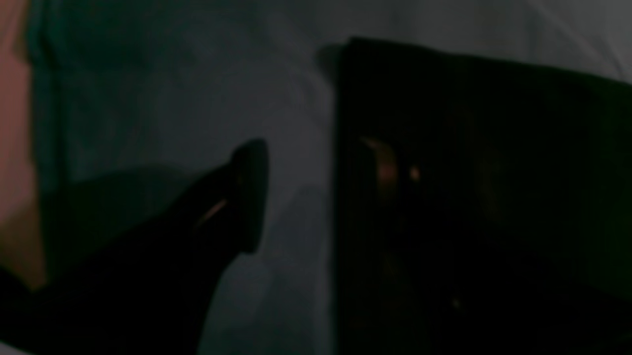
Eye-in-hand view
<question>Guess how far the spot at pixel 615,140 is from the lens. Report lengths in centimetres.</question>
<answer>16.5 centimetres</answer>
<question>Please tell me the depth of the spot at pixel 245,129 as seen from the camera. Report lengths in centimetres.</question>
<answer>15.0 centimetres</answer>
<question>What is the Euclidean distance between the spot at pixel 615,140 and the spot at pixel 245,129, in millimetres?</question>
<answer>228 millimetres</answer>
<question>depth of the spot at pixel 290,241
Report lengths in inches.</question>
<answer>6.2 inches</answer>
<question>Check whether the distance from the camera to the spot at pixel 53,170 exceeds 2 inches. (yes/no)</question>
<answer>yes</answer>
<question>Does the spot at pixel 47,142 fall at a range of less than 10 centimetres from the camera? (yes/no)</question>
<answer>no</answer>
